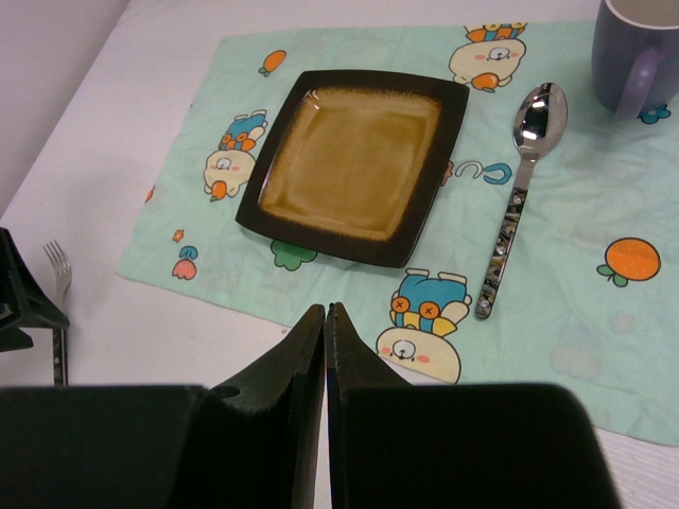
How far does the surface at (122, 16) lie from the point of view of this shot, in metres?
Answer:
0.704 m or so.
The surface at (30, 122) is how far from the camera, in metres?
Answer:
About 0.647 m.
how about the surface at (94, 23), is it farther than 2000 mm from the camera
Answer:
Nope
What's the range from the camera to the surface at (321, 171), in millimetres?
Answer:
That's 433 mm.
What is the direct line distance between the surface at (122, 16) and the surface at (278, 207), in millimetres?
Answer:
Around 544 mm.
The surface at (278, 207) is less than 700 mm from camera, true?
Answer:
Yep
